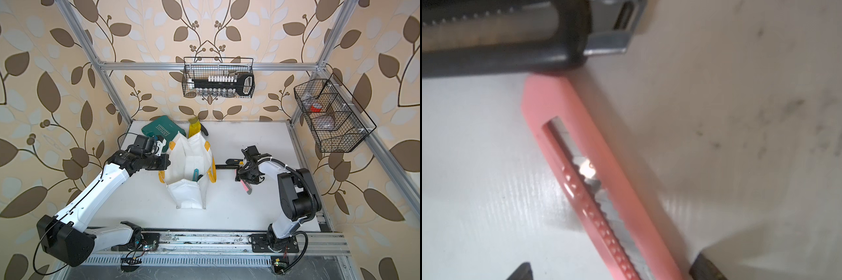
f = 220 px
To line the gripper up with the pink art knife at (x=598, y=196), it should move 0.4 cm left and 3.0 cm up.
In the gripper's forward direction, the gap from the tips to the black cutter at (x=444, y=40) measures 3.1 cm.
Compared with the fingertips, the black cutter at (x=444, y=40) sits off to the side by 6.4 cm left.
